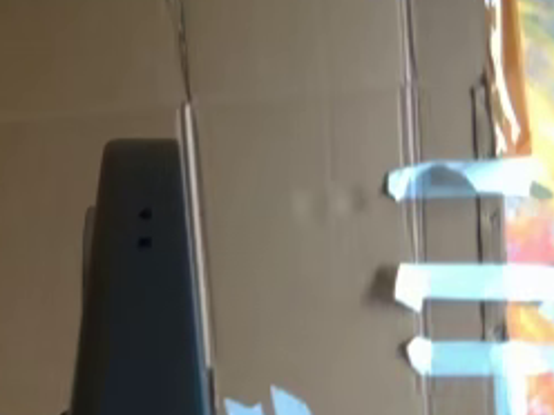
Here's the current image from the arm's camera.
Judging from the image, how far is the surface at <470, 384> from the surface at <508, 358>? 6 centimetres
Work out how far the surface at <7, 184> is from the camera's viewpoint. 97 centimetres
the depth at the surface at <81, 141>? 98 centimetres
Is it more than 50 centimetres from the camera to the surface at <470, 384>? Yes
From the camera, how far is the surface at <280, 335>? 105 centimetres
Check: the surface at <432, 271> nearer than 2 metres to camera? Yes
